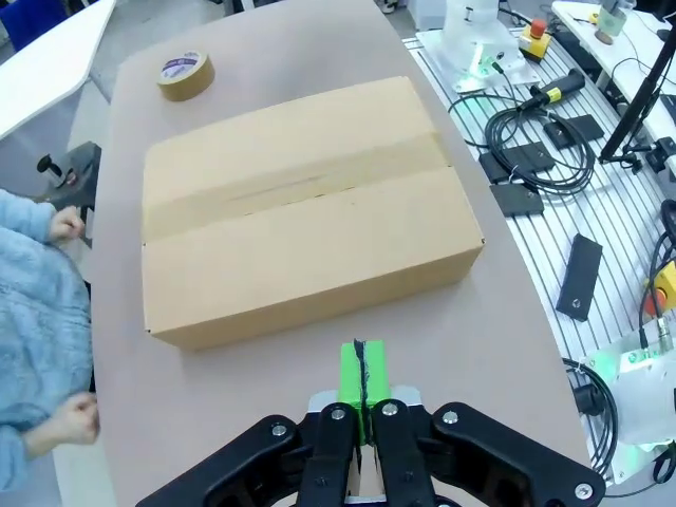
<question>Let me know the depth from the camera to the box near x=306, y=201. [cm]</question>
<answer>39.7 cm</answer>
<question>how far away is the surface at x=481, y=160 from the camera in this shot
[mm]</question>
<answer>672 mm</answer>
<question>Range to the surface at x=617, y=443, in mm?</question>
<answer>445 mm</answer>
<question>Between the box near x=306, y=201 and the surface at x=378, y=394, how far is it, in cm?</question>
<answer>30.1 cm</answer>
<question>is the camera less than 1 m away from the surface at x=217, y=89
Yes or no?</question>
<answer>yes</answer>
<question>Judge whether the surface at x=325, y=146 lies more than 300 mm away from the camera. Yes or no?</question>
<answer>yes</answer>
